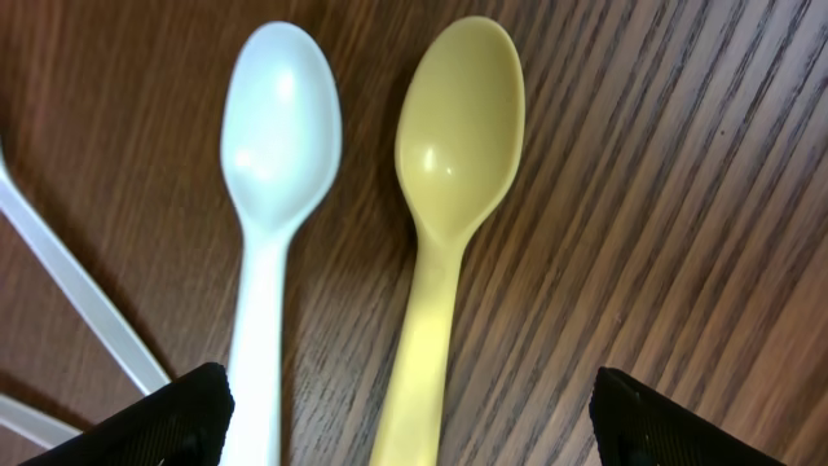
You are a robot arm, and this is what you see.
<question>Suppose the robot picks up the white spoon seen at x=282, y=121, then the yellow spoon seen at x=461, y=118. Which way does its hand move between the picks, left or right?</question>
<answer>right</answer>
<question>If the white spoon seen at x=282, y=121 were nudged slightly to the right in the image, would the gap between it and the yellow spoon seen at x=461, y=118 in the photo shrink?</question>
<answer>yes</answer>
